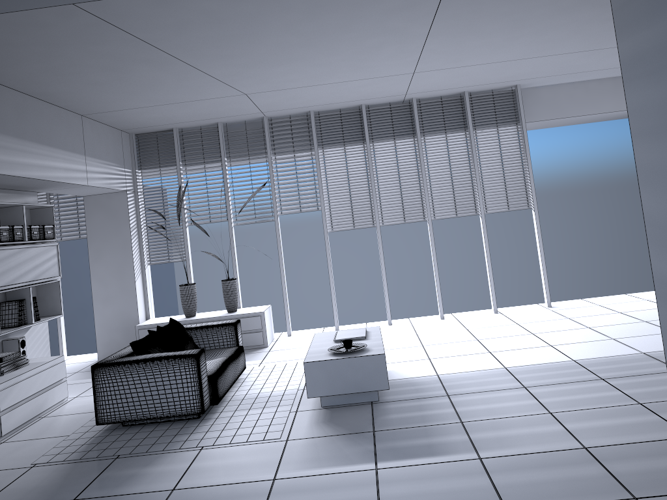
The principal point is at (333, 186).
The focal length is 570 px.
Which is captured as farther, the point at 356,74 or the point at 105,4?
the point at 356,74

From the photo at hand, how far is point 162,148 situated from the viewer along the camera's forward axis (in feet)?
26.8

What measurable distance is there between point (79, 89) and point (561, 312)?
617cm

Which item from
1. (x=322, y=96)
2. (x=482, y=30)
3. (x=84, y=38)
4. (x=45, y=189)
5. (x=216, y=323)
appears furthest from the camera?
(x=322, y=96)

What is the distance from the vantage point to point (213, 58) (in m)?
5.18

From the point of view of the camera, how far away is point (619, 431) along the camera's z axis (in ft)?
11.4

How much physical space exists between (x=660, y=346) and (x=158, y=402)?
4.41 meters

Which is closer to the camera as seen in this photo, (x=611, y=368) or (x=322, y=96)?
(x=611, y=368)

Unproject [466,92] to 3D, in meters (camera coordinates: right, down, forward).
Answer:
(1.83, -1.30, 7.92)

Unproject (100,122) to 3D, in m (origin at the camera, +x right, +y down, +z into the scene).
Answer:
(-2.93, -0.80, 7.22)

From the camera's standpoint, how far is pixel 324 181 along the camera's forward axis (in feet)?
26.5

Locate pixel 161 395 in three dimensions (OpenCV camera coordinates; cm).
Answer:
(-137, 167, 457)

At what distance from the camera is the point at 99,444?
4.32 meters

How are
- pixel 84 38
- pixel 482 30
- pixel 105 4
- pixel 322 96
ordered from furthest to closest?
pixel 322 96 → pixel 482 30 → pixel 84 38 → pixel 105 4

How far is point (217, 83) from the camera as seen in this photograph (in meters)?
6.02

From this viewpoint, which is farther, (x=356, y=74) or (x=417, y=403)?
(x=356, y=74)

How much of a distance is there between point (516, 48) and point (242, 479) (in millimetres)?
4820

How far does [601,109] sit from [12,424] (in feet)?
26.0

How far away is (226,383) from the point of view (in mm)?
5041

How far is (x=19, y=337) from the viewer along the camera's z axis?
19.0 feet

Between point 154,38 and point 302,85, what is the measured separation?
2306 millimetres

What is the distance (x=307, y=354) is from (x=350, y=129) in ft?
13.1

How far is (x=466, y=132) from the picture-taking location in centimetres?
804
